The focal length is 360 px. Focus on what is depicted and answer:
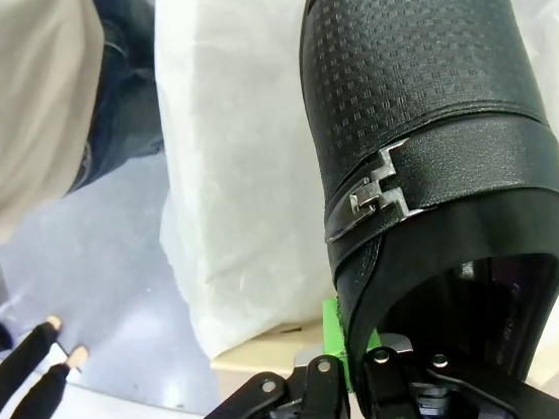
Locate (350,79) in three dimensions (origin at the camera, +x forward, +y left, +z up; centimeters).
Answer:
(11.5, -2.3, 4.3)

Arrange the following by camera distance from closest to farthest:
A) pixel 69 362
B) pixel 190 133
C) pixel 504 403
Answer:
pixel 504 403, pixel 190 133, pixel 69 362

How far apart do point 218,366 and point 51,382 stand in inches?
67.57

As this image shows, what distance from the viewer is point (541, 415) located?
0.222 feet

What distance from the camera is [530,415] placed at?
0.069m

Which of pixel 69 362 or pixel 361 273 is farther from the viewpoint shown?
pixel 69 362

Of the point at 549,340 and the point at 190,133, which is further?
the point at 549,340

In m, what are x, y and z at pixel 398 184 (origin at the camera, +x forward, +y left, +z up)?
(0.100, -0.034, 0.007)

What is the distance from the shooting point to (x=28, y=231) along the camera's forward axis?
55.66 inches

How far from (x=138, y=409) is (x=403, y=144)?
198.8cm

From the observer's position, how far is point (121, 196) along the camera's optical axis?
1.307m

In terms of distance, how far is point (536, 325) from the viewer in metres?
0.115

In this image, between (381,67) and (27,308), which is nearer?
(381,67)

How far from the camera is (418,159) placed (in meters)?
0.098

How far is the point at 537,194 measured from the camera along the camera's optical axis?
0.086m

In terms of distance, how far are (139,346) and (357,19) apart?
168.9 cm

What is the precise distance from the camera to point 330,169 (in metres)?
0.124

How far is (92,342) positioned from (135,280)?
49.8 cm

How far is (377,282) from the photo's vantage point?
0.335ft

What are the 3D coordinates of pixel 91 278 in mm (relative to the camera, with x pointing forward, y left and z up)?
(1437, 823, -286)

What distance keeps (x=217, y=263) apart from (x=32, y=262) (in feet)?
5.598

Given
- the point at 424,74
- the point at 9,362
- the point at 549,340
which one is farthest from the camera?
the point at 9,362

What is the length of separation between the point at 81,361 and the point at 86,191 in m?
0.895
